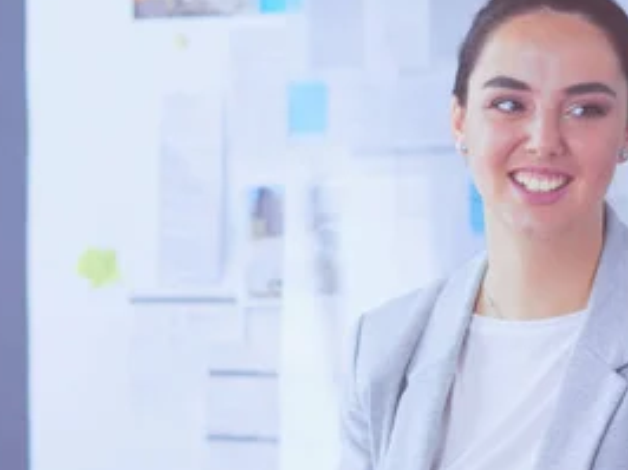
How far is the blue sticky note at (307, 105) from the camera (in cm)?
296.3
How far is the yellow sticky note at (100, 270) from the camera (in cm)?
307.4
